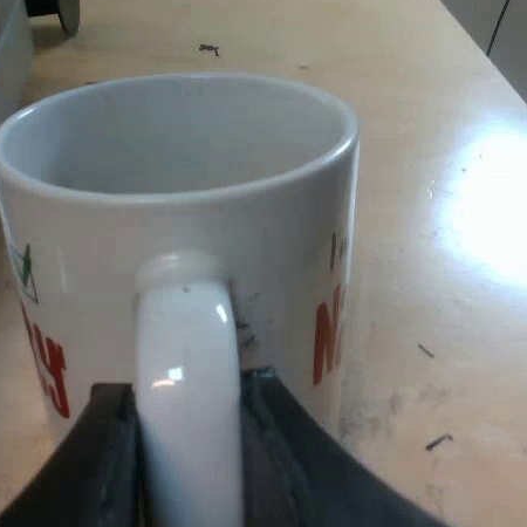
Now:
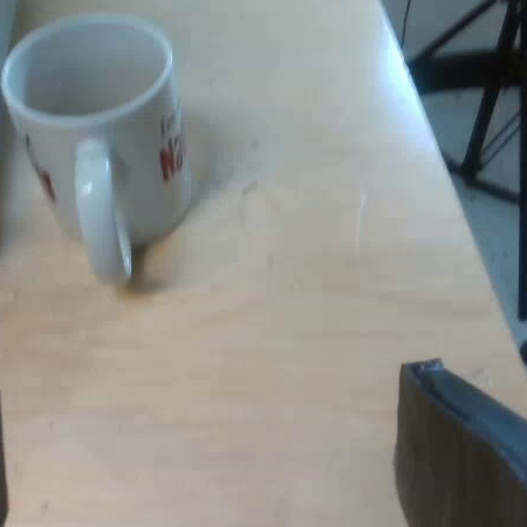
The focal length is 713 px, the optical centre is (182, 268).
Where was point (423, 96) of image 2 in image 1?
hidden
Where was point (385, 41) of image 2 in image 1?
out of view
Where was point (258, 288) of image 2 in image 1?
out of view
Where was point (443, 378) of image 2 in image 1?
on the gripper
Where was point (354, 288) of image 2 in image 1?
out of view
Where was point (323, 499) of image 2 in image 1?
out of view
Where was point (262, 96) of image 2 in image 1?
[412, 268]
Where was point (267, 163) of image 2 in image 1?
[454, 389]
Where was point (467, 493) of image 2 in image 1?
on the gripper
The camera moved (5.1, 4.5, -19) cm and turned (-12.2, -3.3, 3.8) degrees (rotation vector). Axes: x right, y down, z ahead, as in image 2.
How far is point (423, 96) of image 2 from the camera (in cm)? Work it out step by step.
Same point in image 1: hidden, so can't triangulate
Depth ≈ 161.7 cm
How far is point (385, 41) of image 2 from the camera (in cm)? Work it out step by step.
Same point in image 1: out of view, so can't triangulate
Depth ≈ 47.5 cm
